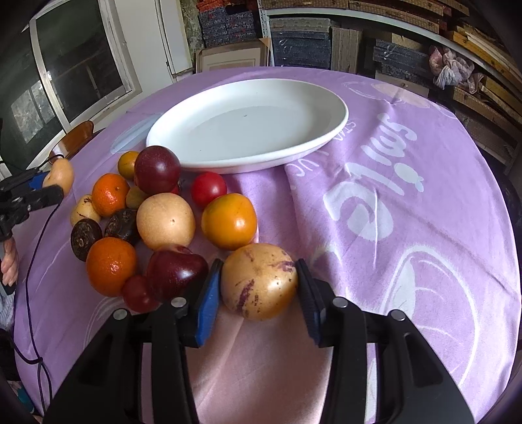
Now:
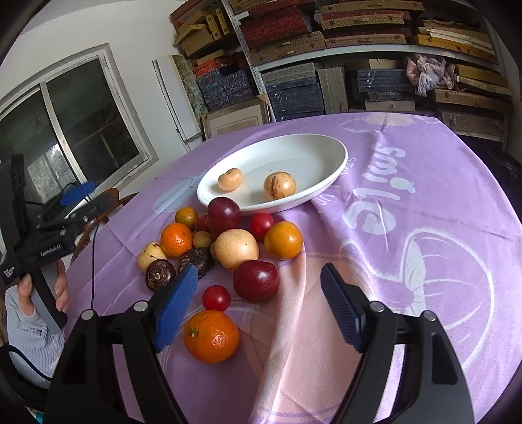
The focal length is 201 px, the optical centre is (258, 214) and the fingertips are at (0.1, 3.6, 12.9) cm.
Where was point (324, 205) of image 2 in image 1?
[301, 178]
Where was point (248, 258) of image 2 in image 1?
[174, 241]
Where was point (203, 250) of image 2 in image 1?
[132, 214]
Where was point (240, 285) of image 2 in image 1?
[154, 282]
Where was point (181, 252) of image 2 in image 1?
[111, 213]
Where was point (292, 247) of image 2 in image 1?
[238, 235]
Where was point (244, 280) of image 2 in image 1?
[158, 277]
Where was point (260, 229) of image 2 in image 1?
[204, 195]
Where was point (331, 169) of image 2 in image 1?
[322, 130]
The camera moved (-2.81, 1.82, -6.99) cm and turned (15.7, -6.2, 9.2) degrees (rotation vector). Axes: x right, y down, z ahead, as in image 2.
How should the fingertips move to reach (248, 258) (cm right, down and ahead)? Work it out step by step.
In image 1: (174, 241)
Lens distortion: small
Without the rotation = (174, 241) rotated by (-15.7, 6.2, -9.2) degrees = (203, 311)
Disparity in y = 311 − 258 = 53 px
Pixels from centre = 311 − 214 = 97 px
Depth = (focal length × move down − pixels from centre × move ahead) / disparity = (201 × 1.82 − 97 × (-6.99)) / 53 = (365.82 − (-678.03)) / 53 = 1043.85 / 53 = 19.7 cm
Right of the camera = (x − centre x) × depth / focal length = (248 − 258) × 19.7 / 201 = -1.0 cm
Down from the camera = (y − centre y) × depth / focal length = (258 − 214) × 19.7 / 201 = 4.3 cm
Offset = (right, down, depth) − fingertips = (-1.0, 4.3, 19.7) − (0.1, 3.6, 12.9) = (-1.1, 0.7, 6.8) cm
Would the fingertips close on that exact spot? no
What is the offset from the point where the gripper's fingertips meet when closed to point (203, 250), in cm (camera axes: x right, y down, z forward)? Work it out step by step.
In image 1: (132, 214)
Lens distortion: too large to triangulate
Depth ≈ 22.9 cm
Right of the camera ≈ -6.5 cm
Down from the camera ≈ 4.2 cm
Offset = (right, down, depth) − fingertips = (-6.5, 4.2, 22.9) − (0.1, 3.6, 12.9) = (-6.6, 0.6, 10.0) cm
Would the fingertips close on that exact spot? no
